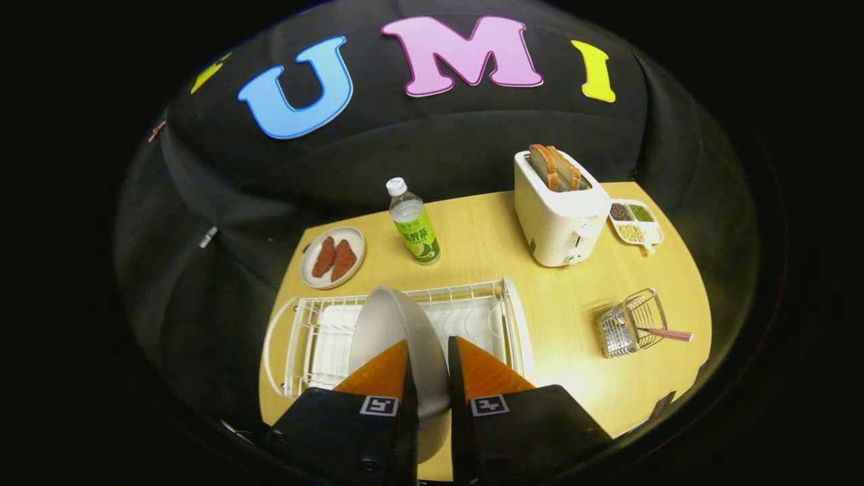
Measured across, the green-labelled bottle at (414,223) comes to 6 centimetres.
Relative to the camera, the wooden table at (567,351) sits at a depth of 29 centimetres.
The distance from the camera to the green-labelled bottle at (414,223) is 36 centimetres.
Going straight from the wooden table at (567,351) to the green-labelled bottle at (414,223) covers 37 centimetres.
